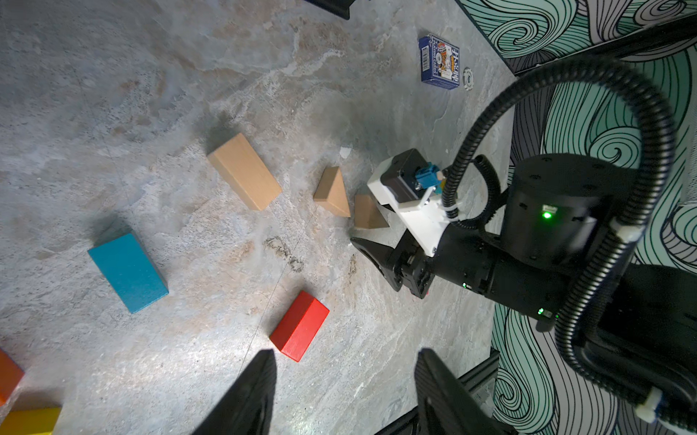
the spot at pixel <608, 24> depth (from camera): 50.7 centimetres
the spot at pixel <205, 193> camera range: 21.7 centimetres
the spot at pixel <449, 275> distance to camera: 25.2 centimetres
viewer distance to the spot at pixel <457, 58>: 42.2 centimetres
deeper object, the spot at pixel <81, 258> vs the spot at pixel <273, 62>: The spot at pixel <273, 62>
